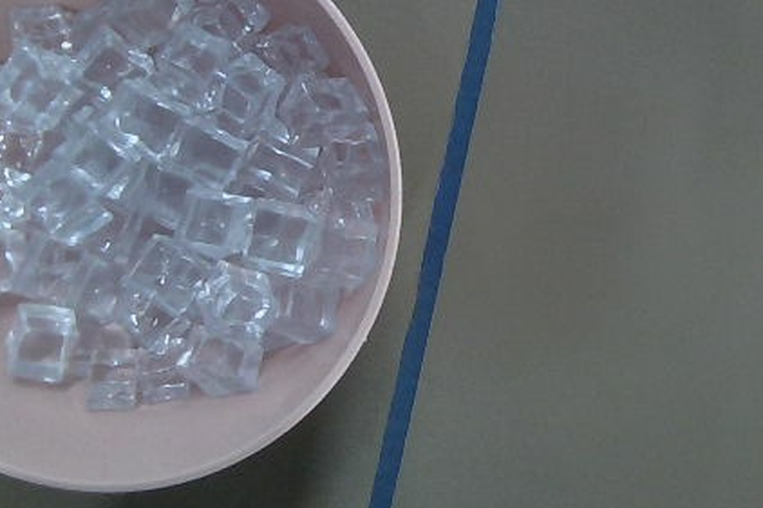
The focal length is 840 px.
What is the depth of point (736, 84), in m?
0.374
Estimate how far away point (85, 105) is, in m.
0.324
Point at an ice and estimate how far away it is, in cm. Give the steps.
Location: (42, 338)
Edge pixels: (34, 380), (46, 305)
Apparent size = √((46 - 34)² + (380 - 305)²) = 76 px
Real size ≈ 2.9 cm
Depth = focal length × real size / apparent size = 840 × 2.9 / 76 = 32.1 cm
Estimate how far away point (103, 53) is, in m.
0.322
